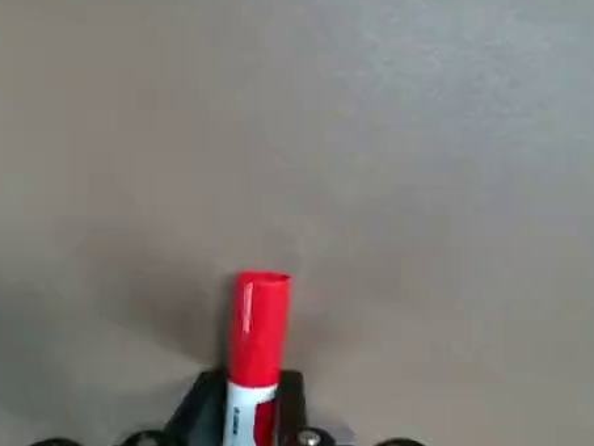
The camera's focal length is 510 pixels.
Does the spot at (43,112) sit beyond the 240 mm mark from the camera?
no

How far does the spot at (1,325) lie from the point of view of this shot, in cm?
It's about 15 cm away.

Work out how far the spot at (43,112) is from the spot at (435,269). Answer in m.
0.12 m

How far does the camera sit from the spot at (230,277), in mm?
About 146 mm.

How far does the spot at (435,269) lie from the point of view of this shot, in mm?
Maybe 150 mm.

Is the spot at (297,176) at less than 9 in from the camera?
yes

